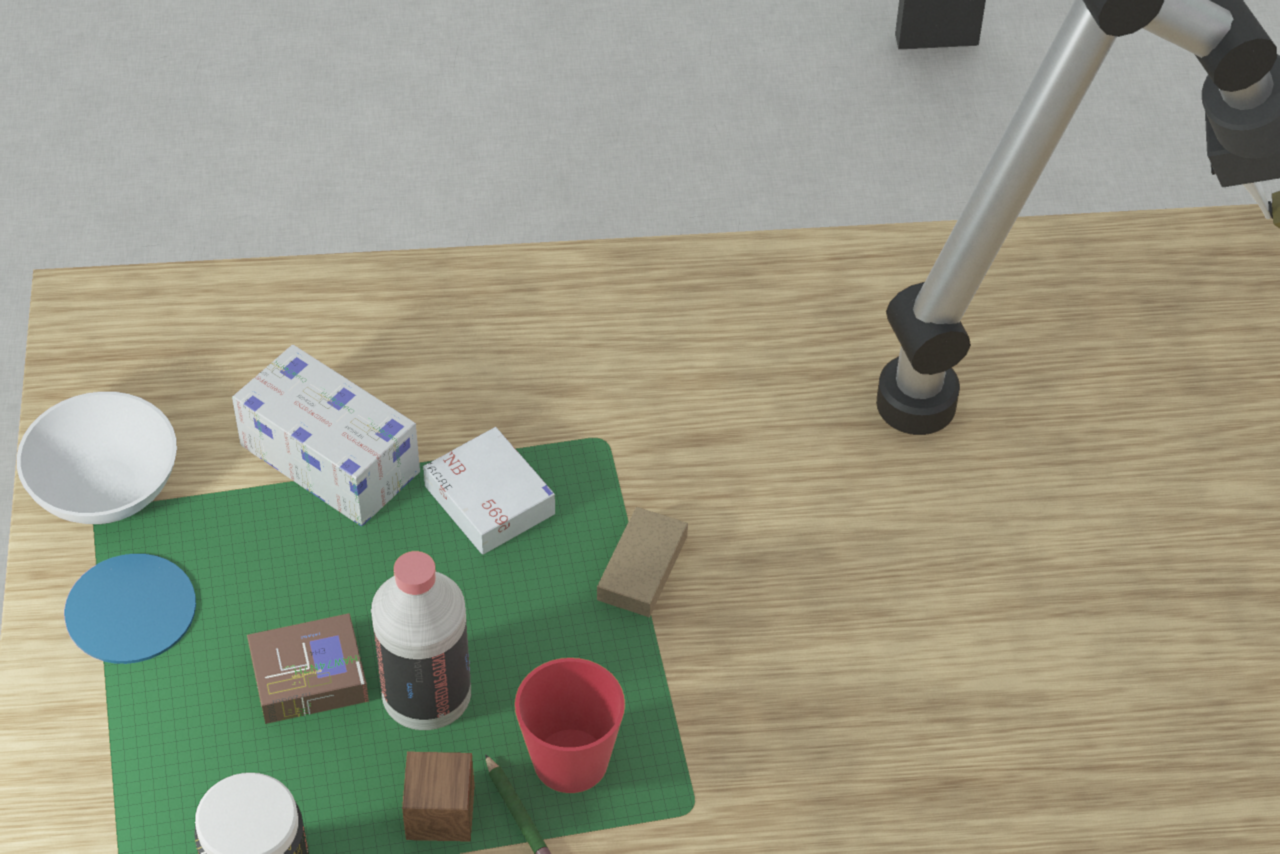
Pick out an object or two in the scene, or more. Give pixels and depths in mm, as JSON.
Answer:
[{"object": "box", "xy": [489, 490], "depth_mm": 2067}, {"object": "bottle", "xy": [422, 645], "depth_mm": 1864}]

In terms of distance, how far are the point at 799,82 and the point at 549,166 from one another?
0.371m

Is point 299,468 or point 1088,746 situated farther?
point 299,468

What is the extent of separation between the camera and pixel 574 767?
6.164ft

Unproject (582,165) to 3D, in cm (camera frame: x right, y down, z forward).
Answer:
(-7.5, -34.2, 328.9)

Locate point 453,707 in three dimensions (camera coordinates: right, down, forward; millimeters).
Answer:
(-144, 217, 1946)

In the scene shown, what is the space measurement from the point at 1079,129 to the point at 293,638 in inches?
67.27

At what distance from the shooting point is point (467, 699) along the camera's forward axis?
1964 mm

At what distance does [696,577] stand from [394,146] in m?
1.399

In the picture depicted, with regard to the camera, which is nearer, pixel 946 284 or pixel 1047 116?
pixel 1047 116

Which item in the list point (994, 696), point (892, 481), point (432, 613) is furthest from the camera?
point (892, 481)

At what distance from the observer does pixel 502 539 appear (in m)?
2.063

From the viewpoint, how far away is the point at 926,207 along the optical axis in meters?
3.249

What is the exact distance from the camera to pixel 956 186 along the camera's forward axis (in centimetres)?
327.4

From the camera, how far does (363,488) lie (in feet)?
6.709

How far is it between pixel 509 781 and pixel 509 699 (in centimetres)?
7.9

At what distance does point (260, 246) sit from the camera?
3192mm

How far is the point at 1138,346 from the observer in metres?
2.211
